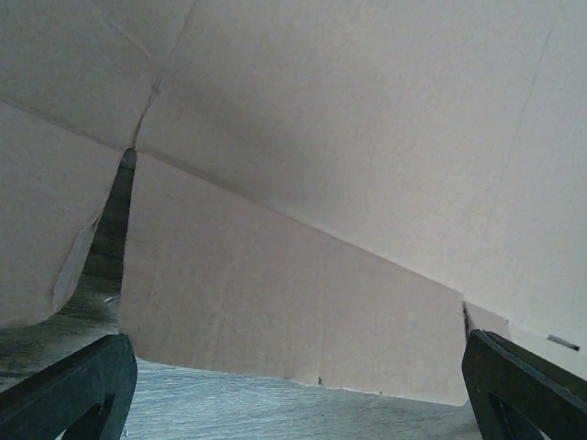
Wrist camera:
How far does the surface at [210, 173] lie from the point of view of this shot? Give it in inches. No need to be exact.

5 inches

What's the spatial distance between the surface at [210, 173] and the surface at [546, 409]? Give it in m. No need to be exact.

0.11 metres

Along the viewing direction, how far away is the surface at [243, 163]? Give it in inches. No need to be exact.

5 inches

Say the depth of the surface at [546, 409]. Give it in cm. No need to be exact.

6 centimetres

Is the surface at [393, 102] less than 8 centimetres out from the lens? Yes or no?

No

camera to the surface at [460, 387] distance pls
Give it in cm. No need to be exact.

19 centimetres

